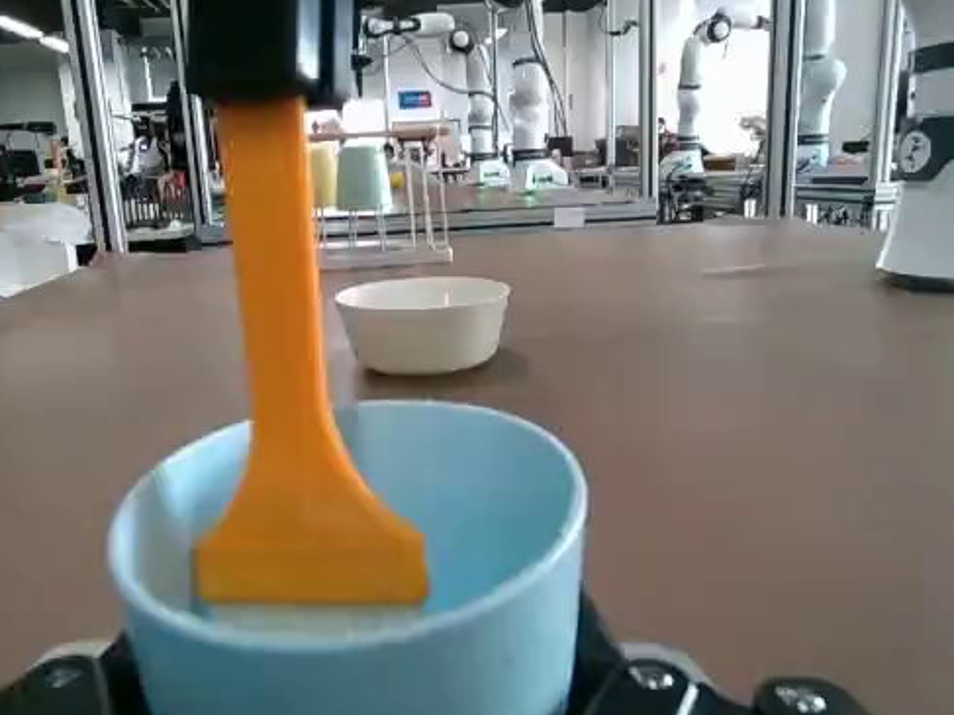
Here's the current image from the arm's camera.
Input: Are my fingertips within 8.8 cm of the blue cup near (428, 706)? (yes/no)
Output: Yes
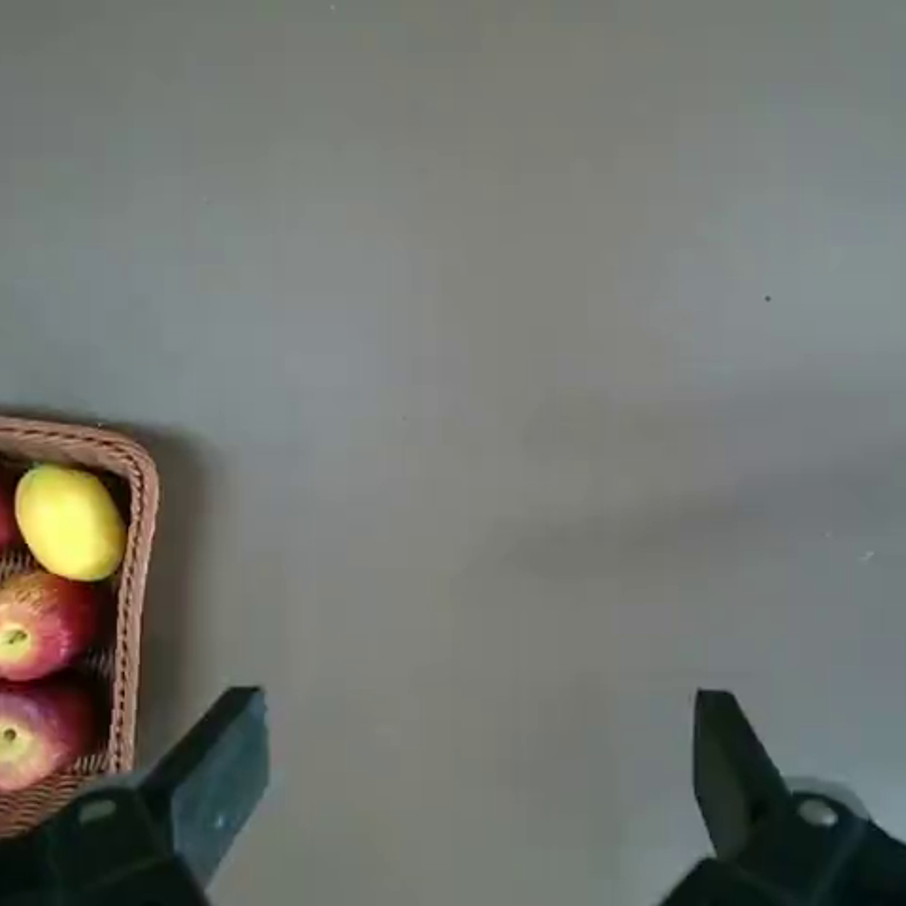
Input: Are my fingertips within 70 cm of the yellow fruit? (yes/no)
Output: Yes
